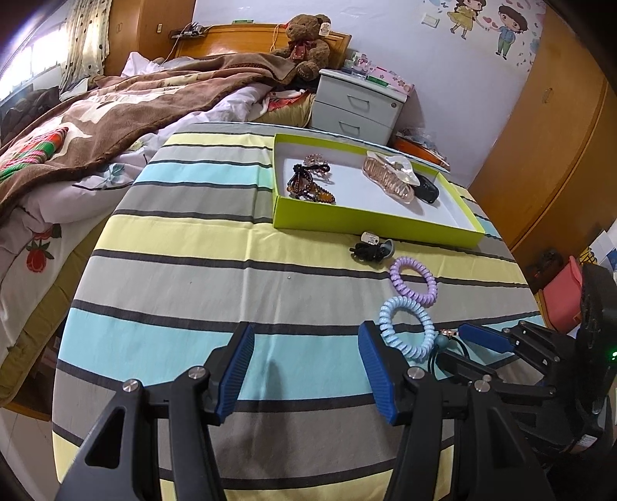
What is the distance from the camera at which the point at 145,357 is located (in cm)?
12.0

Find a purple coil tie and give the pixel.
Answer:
[412, 281]

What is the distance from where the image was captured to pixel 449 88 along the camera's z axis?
896mm

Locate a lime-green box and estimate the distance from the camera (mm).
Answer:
(370, 221), 212 mm

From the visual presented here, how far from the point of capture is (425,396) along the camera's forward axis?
0.202ft

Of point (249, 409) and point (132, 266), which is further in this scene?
point (132, 266)

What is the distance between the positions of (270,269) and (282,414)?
0.351 feet

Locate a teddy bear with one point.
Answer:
[308, 43]

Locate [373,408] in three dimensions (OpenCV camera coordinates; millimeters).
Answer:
(46, 95, 132)

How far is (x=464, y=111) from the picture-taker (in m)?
0.949

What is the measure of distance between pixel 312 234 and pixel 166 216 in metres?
0.140

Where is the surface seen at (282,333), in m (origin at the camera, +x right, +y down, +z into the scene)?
(-0.015, 0.046, 0.154)

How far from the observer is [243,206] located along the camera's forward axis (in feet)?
0.722

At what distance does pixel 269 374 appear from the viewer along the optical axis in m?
0.135

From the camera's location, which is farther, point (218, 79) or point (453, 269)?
point (218, 79)

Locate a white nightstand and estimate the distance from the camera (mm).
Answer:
(358,103), 852 mm

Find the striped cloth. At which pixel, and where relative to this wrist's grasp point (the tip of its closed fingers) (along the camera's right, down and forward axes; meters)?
(192, 292), offset (-0.081, -0.015, 0.026)

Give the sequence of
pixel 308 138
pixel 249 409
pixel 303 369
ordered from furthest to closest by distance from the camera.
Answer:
pixel 308 138, pixel 303 369, pixel 249 409

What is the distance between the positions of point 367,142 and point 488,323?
1.246 feet

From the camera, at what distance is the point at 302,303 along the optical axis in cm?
17.2

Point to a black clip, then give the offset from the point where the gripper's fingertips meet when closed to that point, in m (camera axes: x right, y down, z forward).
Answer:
(371, 246), offset (0.060, -0.051, 0.074)

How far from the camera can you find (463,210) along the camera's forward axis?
291mm

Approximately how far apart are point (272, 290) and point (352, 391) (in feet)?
0.300
